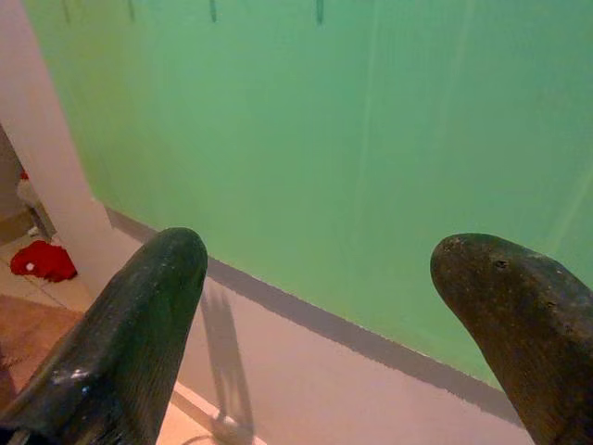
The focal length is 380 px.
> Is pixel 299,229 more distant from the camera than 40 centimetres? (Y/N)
N
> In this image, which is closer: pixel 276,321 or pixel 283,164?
Should be pixel 283,164.
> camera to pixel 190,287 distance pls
Pixel 190,287 sits about 8 centimetres away.
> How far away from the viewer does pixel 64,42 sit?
That's 39 centimetres.
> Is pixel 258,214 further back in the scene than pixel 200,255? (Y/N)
Y
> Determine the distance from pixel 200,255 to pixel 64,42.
About 41 centimetres apart.
